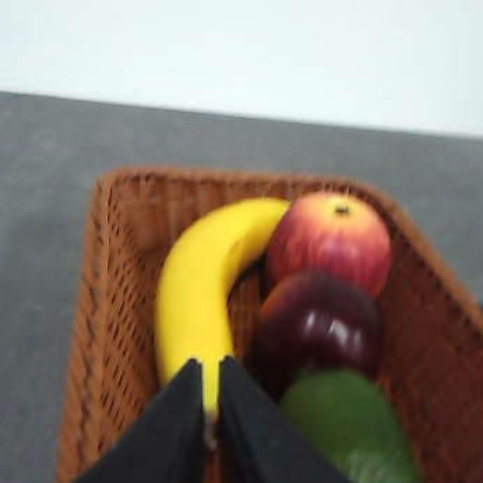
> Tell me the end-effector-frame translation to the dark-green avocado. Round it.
5 centimetres to the right, then 8 centimetres down, then 8 centimetres forward
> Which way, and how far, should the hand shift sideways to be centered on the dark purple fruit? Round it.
5 centimetres to the right
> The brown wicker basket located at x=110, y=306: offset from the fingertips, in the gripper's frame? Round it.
5 centimetres to the left, then 6 centimetres down, then 15 centimetres forward
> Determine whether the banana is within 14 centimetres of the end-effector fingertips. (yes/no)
no
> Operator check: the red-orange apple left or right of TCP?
right
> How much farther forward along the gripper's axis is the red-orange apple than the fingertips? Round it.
about 21 centimetres
